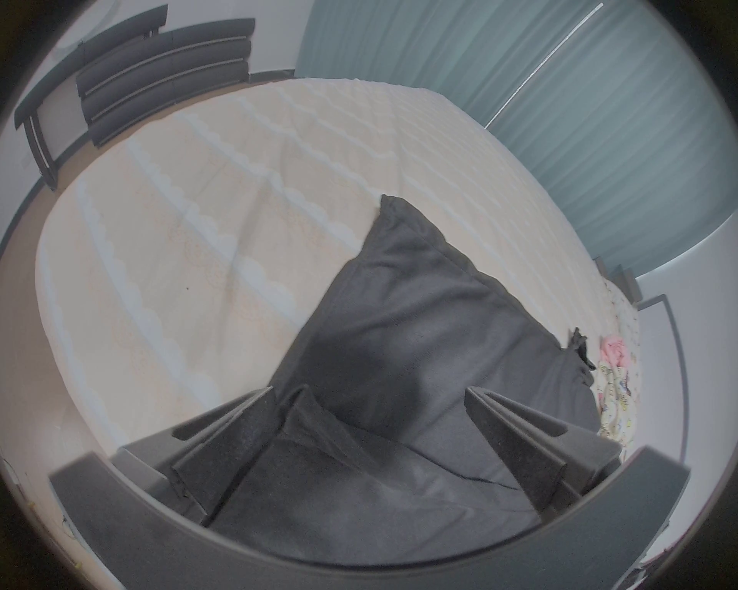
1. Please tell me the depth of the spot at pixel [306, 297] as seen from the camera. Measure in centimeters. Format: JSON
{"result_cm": 13.8}
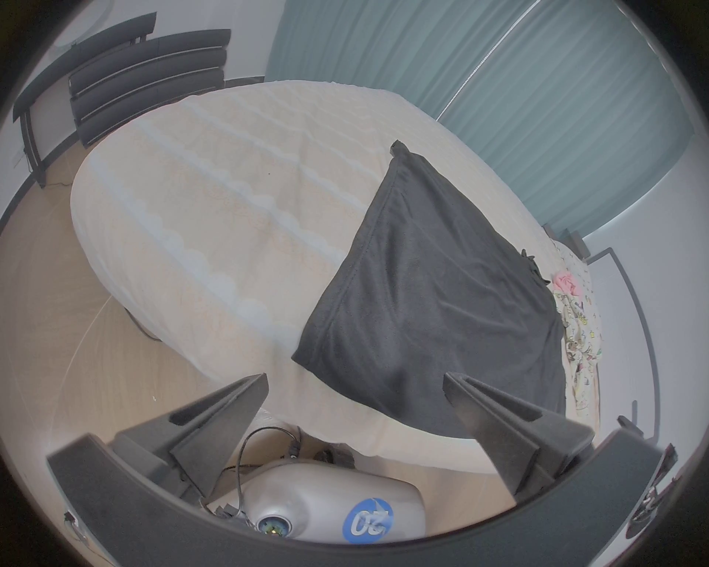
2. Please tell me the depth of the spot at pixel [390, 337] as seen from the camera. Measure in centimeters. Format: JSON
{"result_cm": 14.3}
